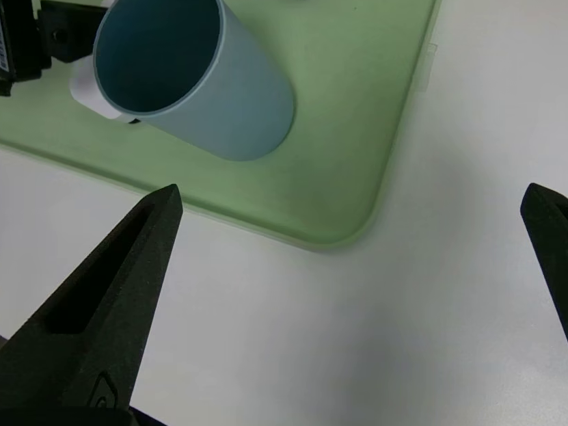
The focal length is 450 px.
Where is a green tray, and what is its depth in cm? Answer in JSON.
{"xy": [340, 35], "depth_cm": 28.8}
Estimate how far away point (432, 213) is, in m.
0.258
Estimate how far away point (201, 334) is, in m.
0.294
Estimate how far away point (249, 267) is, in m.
0.290
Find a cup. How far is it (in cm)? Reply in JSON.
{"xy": [185, 48], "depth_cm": 25.2}
